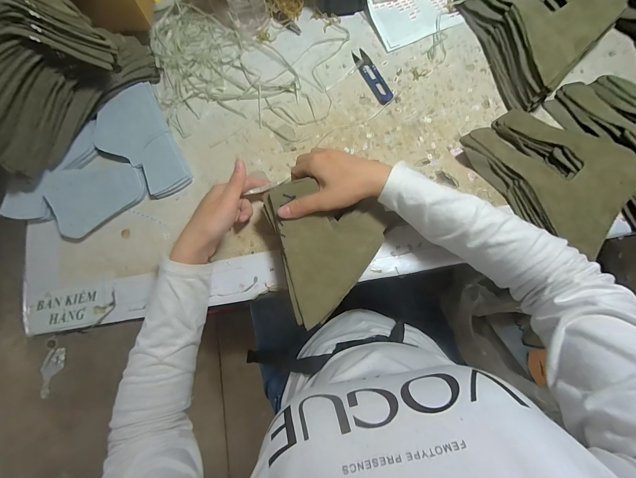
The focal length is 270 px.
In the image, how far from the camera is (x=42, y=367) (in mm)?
1186

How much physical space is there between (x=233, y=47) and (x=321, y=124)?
0.640 ft

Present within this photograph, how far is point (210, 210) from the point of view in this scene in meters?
0.294

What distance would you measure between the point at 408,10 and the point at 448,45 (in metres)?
0.085

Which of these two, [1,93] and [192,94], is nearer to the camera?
[1,93]

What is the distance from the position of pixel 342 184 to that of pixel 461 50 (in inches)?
12.69

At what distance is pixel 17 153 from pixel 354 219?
41.4cm

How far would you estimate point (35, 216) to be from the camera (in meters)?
0.377

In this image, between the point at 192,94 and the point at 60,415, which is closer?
the point at 192,94

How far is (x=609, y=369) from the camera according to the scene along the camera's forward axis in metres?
0.200

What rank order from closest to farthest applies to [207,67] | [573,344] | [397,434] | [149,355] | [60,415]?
[397,434]
[573,344]
[149,355]
[207,67]
[60,415]

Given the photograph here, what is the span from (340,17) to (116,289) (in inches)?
20.85

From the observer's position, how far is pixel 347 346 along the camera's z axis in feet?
1.263

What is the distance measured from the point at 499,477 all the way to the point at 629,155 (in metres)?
0.396

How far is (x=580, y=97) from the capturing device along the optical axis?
1.223 feet

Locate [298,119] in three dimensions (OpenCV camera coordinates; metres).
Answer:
(-0.029, -0.176, 0.401)

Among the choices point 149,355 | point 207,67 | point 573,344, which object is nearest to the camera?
point 573,344

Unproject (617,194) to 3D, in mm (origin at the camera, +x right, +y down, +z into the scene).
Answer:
(354, -53, 322)

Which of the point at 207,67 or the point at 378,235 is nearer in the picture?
the point at 378,235

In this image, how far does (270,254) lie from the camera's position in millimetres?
363

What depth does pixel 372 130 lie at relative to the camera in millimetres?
394

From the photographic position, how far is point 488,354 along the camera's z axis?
0.559 m

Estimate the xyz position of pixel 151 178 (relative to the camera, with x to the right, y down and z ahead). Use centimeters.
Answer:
(-23.3, -8.4, 38.0)
